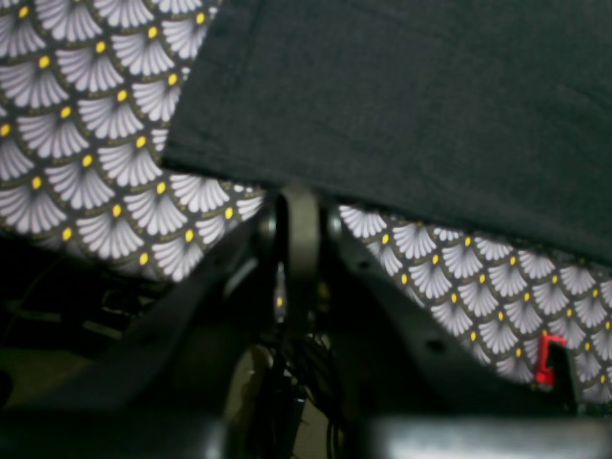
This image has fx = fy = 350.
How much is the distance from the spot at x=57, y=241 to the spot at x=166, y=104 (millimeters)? Roughly 93 mm.
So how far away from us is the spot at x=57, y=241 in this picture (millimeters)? Roughly 170 mm.
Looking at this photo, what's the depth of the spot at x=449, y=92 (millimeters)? Roughly 239 mm.
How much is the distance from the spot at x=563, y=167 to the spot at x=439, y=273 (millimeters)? Roughly 132 mm.
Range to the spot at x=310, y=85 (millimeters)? Roughly 213 mm.
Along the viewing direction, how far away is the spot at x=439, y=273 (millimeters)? Roughly 232 mm.
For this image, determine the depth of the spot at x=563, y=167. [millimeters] Roughly 265 mm.
